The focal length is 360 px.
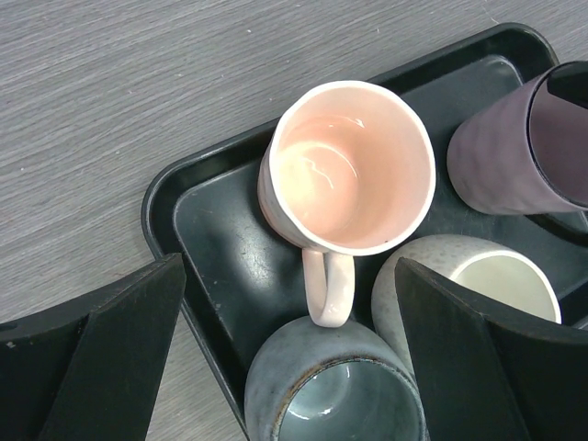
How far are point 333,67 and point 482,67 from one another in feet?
0.431

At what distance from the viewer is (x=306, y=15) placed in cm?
27.3

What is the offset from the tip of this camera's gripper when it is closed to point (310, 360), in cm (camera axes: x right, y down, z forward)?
(1.0, 4.9, 2.0)

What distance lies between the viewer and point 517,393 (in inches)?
2.72

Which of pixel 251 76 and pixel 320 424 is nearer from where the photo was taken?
pixel 320 424

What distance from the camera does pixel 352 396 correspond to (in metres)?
0.241

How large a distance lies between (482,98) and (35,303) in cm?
36.4

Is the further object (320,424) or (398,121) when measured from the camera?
(320,424)

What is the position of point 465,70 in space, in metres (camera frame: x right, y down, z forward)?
(0.142, -0.126, 0.297)

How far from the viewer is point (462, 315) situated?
0.091 meters

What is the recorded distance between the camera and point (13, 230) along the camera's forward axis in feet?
0.736

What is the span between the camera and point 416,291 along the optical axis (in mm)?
124

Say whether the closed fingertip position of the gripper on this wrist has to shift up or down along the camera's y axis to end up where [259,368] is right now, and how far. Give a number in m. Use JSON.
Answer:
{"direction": "down", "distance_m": 0.061}

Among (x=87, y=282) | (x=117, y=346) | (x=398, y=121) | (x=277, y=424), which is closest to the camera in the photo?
(x=117, y=346)

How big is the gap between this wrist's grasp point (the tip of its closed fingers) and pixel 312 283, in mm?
67

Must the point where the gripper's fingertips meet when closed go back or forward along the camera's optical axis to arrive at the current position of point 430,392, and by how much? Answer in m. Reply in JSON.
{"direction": "back", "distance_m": 0.038}

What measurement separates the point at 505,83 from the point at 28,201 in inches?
14.71

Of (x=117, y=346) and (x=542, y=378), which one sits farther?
(x=117, y=346)

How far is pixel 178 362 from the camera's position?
0.239 metres

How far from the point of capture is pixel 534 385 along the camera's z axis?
6.4 centimetres

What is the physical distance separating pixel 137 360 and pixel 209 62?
21.7cm

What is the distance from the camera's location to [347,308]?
18.5cm

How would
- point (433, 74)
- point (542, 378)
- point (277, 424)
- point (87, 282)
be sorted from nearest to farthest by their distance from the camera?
1. point (542, 378)
2. point (277, 424)
3. point (87, 282)
4. point (433, 74)

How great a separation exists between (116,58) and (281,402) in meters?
0.240

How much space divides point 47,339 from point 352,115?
17.7 centimetres

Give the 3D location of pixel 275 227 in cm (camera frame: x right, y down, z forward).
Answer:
(-1.2, 0.3, 22.3)

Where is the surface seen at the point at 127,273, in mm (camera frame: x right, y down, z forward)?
(-110, 34, 236)
